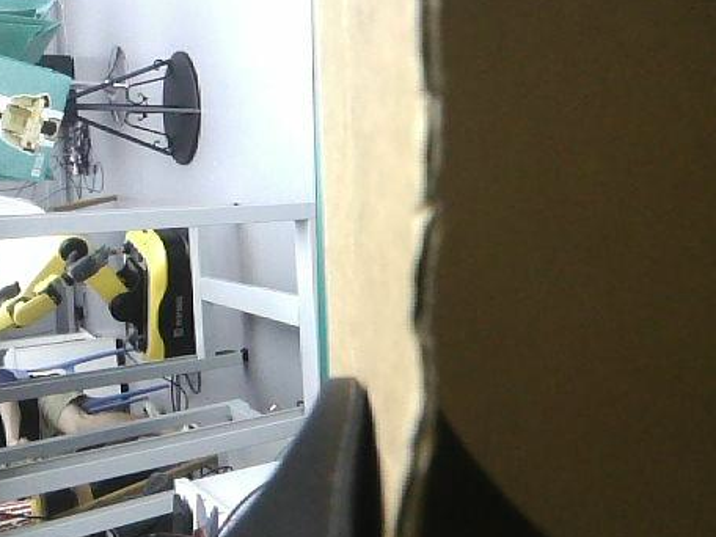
> What's the distance from my viewpoint to the surface at column 211, row 84 (m)?
3.17 meters.
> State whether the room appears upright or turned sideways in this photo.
Turned sideways
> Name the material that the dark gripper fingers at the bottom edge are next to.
Brown cardboard
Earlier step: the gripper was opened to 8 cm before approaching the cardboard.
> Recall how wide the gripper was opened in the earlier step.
The gripper was opened to 8 cm.
> How much extra distance from the camera does the surface at column 239, row 154 have compared with the grey metal rack at column 112, row 220 (m)?
1.02 meters.
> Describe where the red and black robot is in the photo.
It's yellow and black, not red; at the left.
> Could you work out the distance between the grey metal rack at column 112, row 220 and the surface at column 261, row 120 (m)?
0.99 meters.
